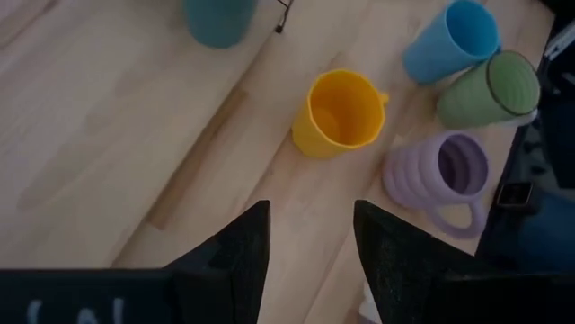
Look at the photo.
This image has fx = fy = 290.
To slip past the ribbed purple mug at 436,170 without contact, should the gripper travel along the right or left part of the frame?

left

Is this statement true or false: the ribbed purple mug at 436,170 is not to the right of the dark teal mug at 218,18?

false

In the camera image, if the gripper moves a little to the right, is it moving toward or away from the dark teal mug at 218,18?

away from

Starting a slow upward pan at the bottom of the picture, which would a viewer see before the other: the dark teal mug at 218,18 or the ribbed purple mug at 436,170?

the ribbed purple mug

